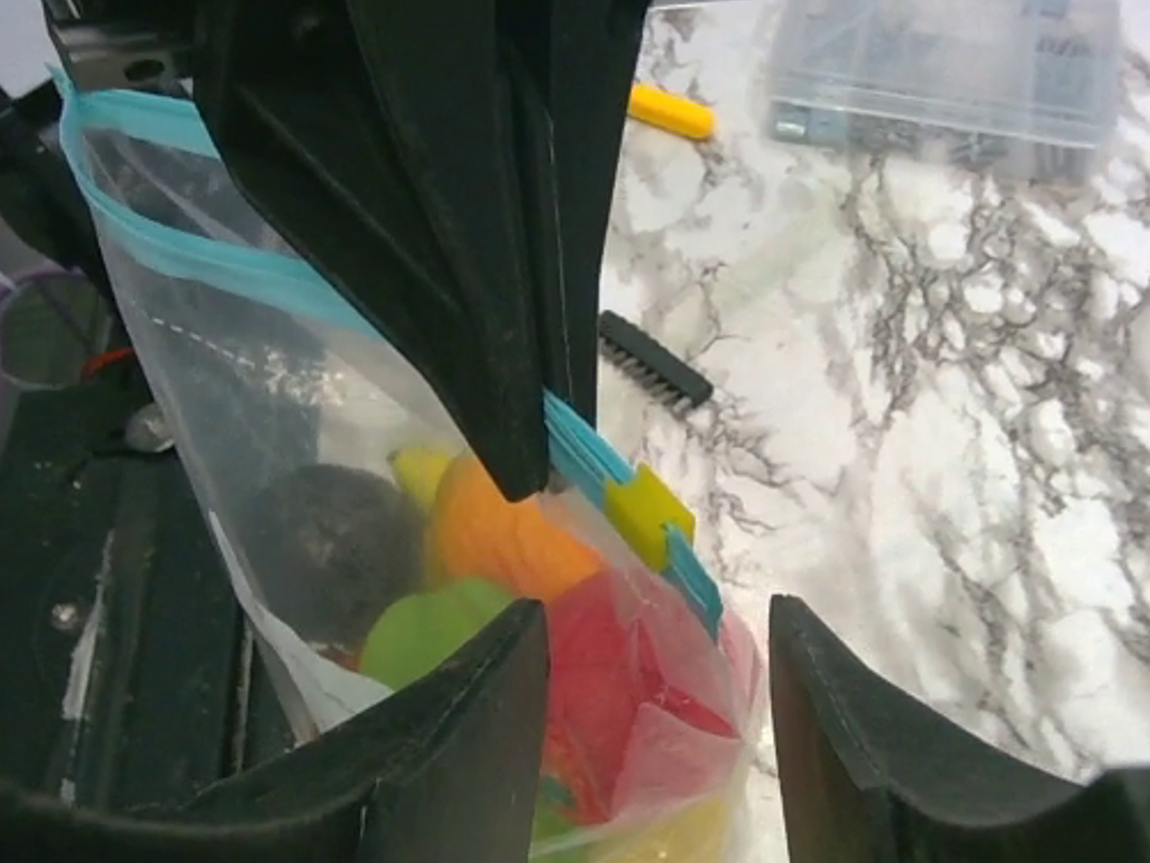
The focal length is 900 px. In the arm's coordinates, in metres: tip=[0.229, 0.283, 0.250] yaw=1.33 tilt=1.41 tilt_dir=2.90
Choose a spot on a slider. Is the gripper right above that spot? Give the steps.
Slider: at (646, 512)
Spot straight below the gripper: (655, 617)
Gap right in the picture ≈ -0.001 m
Gap up in the picture ≈ 0.007 m
Picture right, in the arm's axes = (cos(yaw), sin(yaw)) = (cos(1.33), sin(1.33)) = (0.238, 0.971)
Picture up, in the arm's axes = (-sin(yaw), cos(yaw)) = (-0.971, 0.238)
Move = gap right × picture right + gap up × picture up = -0.001 × (0.238, 0.971) + 0.007 × (-0.971, 0.238) = (-0.007, 0.001) m
Goal = tip + move = (0.229, 0.283) + (-0.007, 0.001) = (0.222, 0.284) m
Length of the move = √((-0.007)² + 0.001²) = 0.007 m
Lined up (within 0.02 m)? 0.007 < 0.02, so yes
